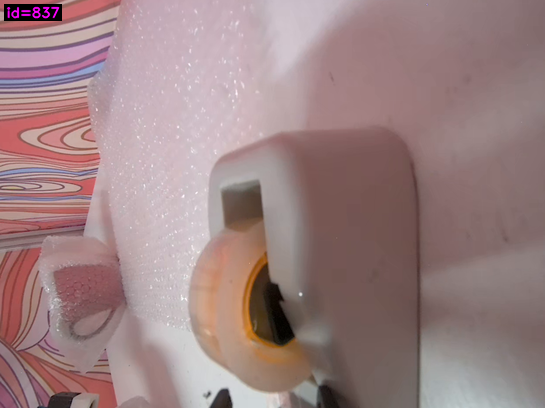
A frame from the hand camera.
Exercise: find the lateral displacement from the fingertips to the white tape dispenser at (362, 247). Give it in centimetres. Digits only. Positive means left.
-2.4
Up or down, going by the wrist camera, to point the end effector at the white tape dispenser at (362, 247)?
up
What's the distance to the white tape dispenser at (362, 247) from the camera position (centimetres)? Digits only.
8.8
